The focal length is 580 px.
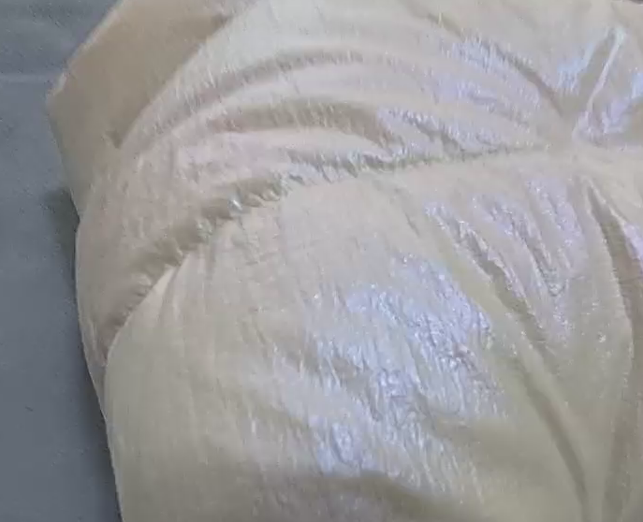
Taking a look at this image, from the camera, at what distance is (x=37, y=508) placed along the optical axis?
157 millimetres

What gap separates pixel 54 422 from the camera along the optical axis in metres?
0.18

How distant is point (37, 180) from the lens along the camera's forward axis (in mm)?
250

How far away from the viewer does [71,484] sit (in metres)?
0.17

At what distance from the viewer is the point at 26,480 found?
162 millimetres

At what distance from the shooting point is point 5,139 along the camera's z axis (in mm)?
260

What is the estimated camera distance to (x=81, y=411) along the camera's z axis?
0.611 feet
